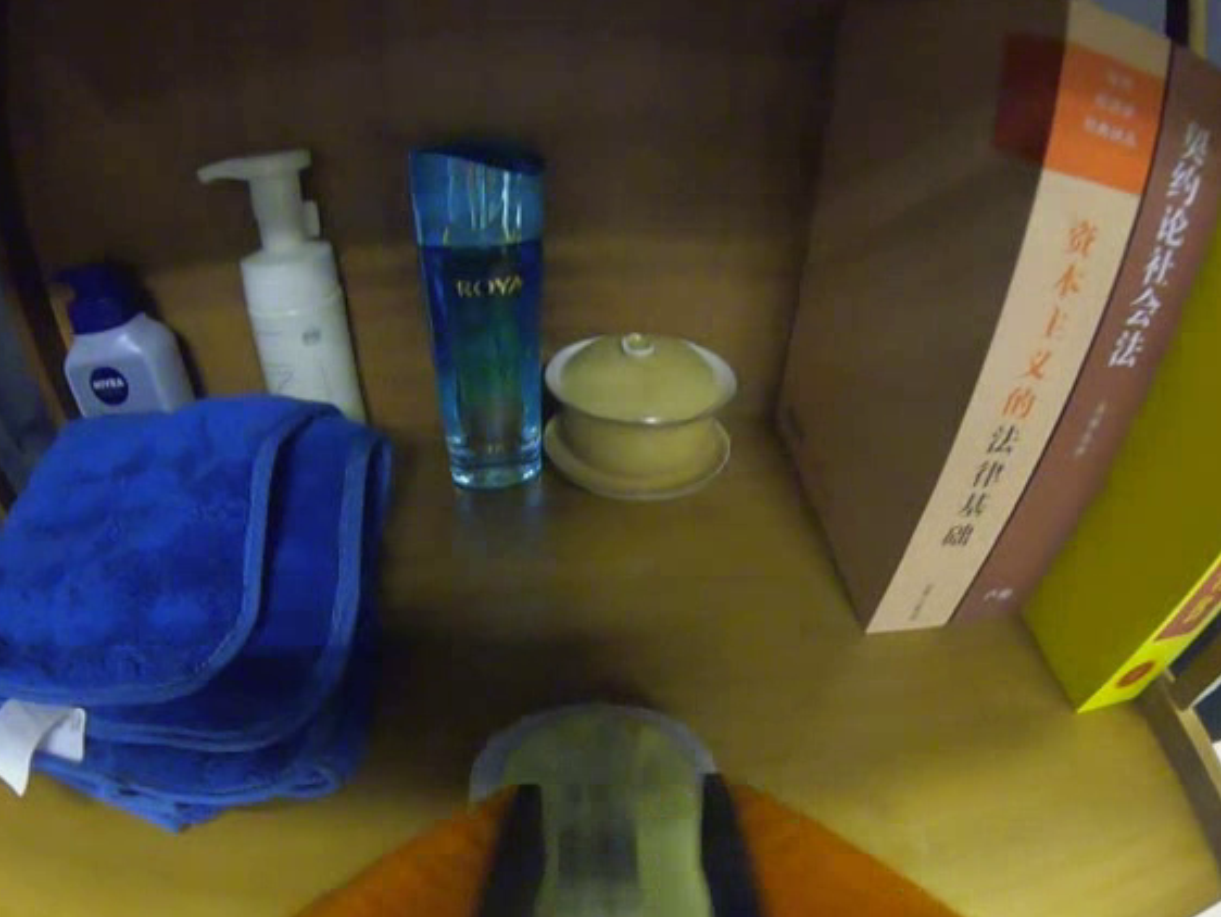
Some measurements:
more distant: the wooden countertop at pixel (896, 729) or the white pump bottle at pixel (294, 290): The white pump bottle.
distance from camera to the small bottle marked NIVEA: 11.1 inches.
the tall blue bottle at pixel (479, 316) span across: 1.9 inches.
foreground pick, the folded blue towel vs the lidded cup: The folded blue towel.
the tall blue bottle at pixel (479, 316) camera depth: 11.1 inches.
